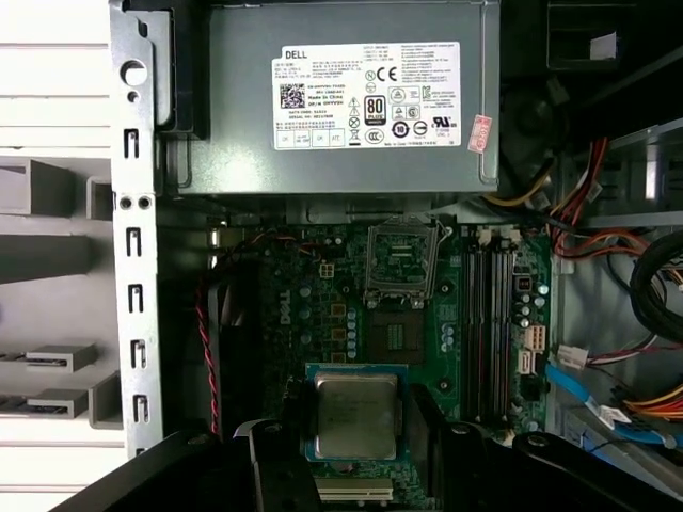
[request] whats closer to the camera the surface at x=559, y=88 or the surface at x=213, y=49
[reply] The surface at x=213, y=49
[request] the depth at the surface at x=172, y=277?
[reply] 17.3 cm
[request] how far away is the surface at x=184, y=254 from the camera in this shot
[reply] 20.2 cm
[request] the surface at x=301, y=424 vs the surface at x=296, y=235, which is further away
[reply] The surface at x=296, y=235
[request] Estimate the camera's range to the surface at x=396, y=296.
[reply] 31.4 cm
